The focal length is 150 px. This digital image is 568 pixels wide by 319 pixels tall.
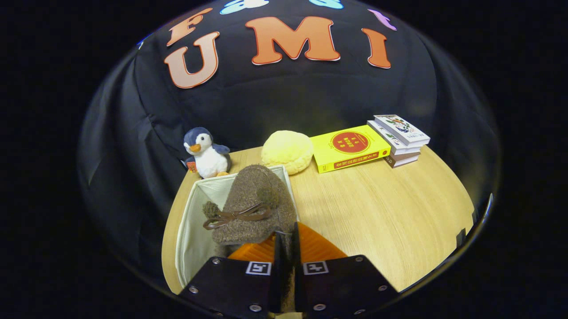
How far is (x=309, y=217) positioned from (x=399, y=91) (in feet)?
2.831

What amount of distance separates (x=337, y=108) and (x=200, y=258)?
758mm

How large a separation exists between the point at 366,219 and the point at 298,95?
57.5cm

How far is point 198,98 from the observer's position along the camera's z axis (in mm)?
503

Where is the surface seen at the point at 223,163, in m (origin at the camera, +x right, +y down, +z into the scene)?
(-0.219, -0.005, 0.461)

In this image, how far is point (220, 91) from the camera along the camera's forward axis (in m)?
0.502

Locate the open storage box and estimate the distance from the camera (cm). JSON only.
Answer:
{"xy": [188, 221], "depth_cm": 18.4}

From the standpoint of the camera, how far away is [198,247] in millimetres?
176

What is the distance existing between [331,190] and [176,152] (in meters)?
0.834

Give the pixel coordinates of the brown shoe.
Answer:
[253, 206]

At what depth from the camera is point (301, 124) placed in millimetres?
650

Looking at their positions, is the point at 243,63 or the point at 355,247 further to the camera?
the point at 243,63

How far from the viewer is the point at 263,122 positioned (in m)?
0.631

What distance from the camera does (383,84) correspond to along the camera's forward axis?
511 mm

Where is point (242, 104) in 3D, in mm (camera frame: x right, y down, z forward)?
(-199, -300, 560)

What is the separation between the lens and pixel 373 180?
400 millimetres

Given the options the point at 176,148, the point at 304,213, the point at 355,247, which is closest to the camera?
the point at 355,247

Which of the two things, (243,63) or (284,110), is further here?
(284,110)

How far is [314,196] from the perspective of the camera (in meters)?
0.394
